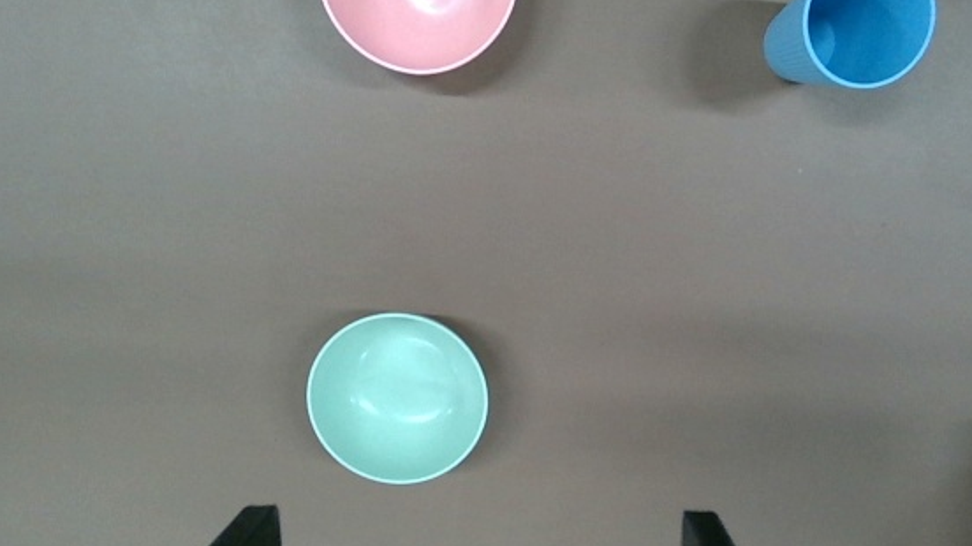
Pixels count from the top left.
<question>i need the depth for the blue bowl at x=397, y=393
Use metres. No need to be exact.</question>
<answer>0.55</answer>
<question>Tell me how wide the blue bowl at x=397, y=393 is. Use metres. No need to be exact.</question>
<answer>0.14</answer>
